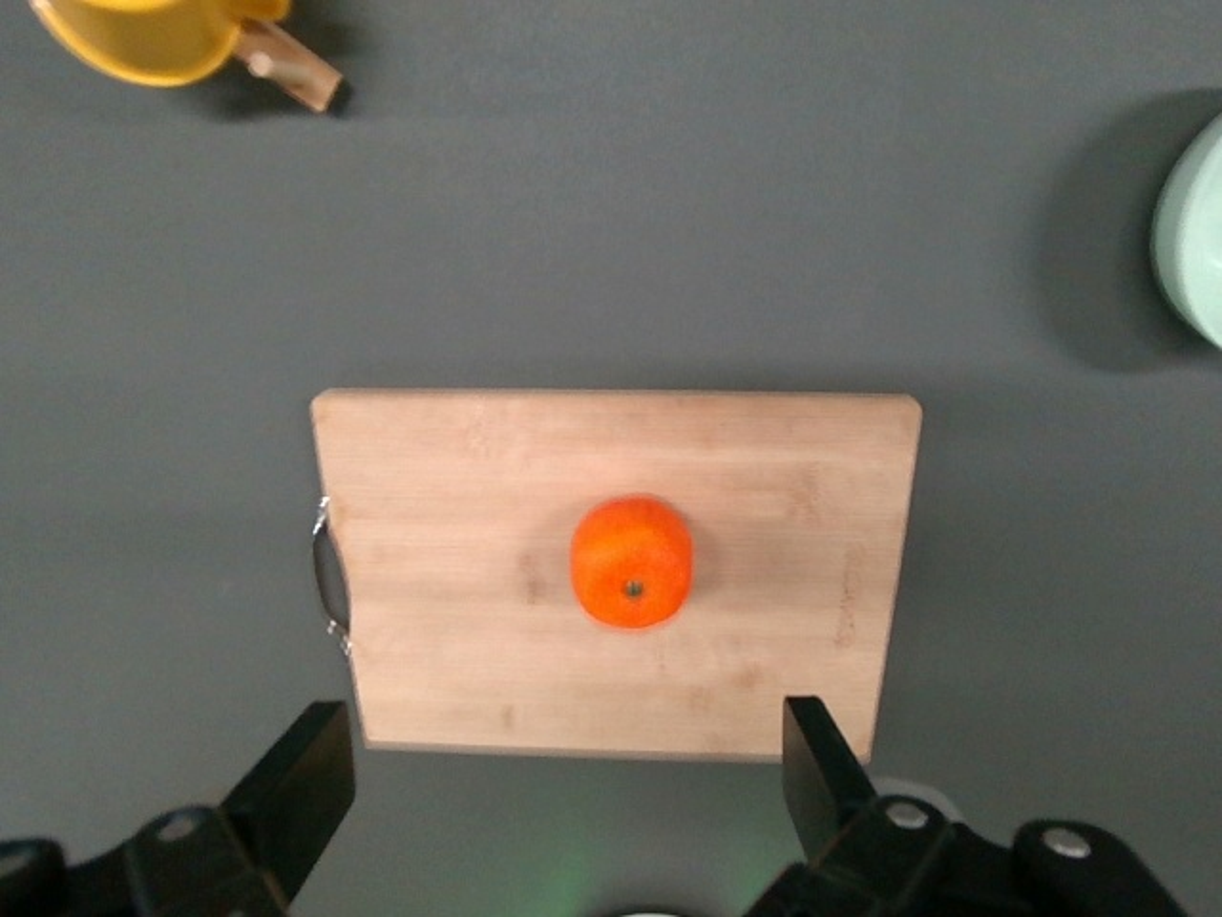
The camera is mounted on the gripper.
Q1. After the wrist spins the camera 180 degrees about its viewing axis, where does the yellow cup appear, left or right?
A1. right

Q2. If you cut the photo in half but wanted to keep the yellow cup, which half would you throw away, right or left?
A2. right

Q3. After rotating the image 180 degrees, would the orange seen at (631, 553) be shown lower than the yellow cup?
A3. no

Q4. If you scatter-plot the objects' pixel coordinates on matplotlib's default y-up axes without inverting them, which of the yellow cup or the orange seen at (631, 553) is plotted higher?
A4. the orange

